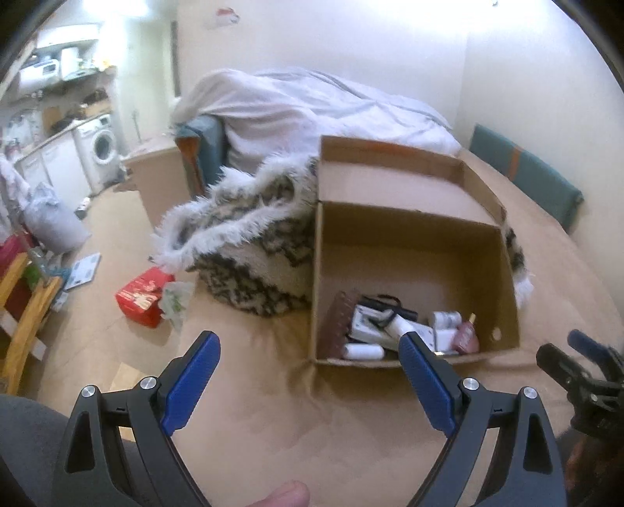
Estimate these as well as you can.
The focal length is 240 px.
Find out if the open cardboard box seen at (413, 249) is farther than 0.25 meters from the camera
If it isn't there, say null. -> yep
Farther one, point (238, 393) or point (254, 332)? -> point (254, 332)
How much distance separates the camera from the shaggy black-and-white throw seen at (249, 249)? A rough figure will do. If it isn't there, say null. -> about 0.32 meters
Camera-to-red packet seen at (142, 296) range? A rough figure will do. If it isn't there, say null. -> about 0.78 meters
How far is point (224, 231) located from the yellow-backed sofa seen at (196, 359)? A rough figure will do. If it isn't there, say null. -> null
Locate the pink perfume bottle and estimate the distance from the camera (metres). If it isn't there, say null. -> (466, 333), 0.28 meters
